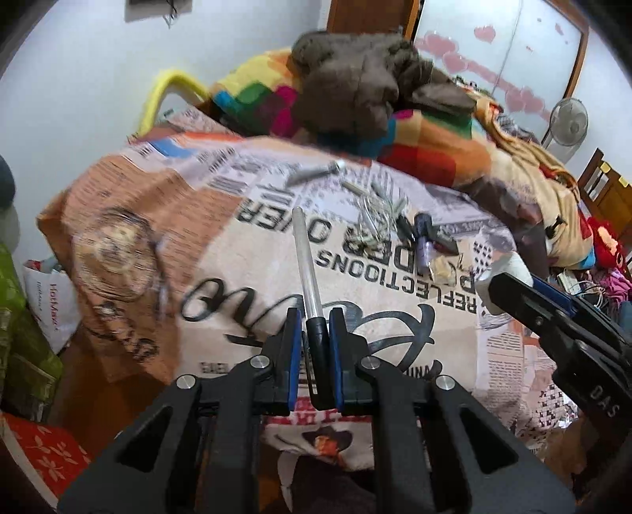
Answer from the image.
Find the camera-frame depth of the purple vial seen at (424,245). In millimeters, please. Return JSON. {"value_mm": 277}
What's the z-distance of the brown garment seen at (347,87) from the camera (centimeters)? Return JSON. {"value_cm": 34.3}
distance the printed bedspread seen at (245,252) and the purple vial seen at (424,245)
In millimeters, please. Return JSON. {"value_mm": 213}
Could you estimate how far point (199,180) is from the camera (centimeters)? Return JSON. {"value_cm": 33.1}
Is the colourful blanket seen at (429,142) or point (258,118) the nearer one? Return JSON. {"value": "colourful blanket seen at (429,142)"}
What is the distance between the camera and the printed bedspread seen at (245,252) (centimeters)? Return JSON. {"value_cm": 26.2}
